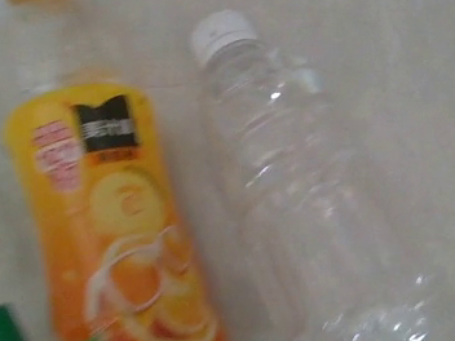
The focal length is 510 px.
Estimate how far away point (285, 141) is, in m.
0.193
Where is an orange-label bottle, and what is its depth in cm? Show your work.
Pixel: (118, 261)
Edges: (46, 273), (186, 232)
Span in pixels = √((186 − 46)² + (273 − 232)²) = 146 px
True span ≈ 5.3 cm
Distance from the camera = focal length × true span ÷ span in pixels = 510 × 5.3 ÷ 146 = 18.5 cm
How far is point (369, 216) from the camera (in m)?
0.178
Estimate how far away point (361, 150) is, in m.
0.247
